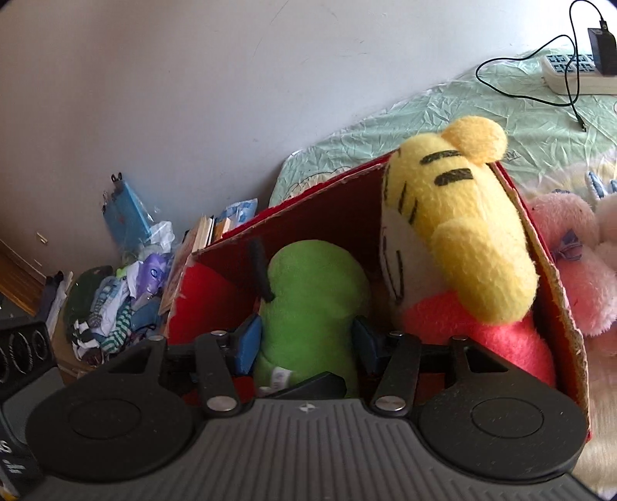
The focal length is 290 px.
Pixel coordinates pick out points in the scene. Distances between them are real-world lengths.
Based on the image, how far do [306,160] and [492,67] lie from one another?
0.421 meters

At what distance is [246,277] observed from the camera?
0.316 metres

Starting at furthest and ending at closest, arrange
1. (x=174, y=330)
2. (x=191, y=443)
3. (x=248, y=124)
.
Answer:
(x=248, y=124) → (x=174, y=330) → (x=191, y=443)

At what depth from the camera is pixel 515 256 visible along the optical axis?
0.078 m

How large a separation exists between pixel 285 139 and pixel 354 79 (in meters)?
0.202

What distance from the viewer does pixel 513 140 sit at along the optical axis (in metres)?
0.271

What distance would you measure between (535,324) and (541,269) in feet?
0.089

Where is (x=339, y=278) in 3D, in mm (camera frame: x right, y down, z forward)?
(15, 13, 149)

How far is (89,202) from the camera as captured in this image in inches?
31.20

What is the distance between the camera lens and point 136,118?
0.550m

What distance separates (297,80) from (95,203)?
2.678ft

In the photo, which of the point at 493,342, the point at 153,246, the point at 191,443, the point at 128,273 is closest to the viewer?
the point at 191,443

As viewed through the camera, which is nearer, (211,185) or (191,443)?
(191,443)

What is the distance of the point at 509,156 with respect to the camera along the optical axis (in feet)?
0.873

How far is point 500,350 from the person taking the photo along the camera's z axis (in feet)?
0.287

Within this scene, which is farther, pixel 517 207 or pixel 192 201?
pixel 192 201

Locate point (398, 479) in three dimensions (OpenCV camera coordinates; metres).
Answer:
(0.015, 0.039, 0.036)

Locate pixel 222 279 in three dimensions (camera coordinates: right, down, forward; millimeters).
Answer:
(-101, 30, 319)

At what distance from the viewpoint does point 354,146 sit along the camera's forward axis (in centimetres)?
47.9

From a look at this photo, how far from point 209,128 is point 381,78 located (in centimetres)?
38.5

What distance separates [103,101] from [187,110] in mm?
260

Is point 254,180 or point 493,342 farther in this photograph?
point 254,180

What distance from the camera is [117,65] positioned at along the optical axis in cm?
43.2
